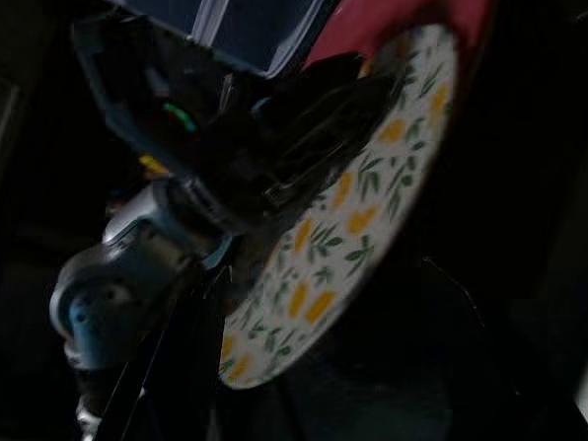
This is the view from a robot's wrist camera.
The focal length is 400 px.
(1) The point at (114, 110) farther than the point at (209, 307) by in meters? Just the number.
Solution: 0.089
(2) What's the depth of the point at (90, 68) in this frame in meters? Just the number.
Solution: 0.175
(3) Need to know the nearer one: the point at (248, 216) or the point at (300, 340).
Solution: point at (300, 340)
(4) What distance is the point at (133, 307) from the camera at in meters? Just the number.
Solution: 0.238
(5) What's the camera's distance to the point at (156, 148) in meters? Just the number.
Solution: 0.195
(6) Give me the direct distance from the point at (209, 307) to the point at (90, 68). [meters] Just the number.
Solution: 0.141
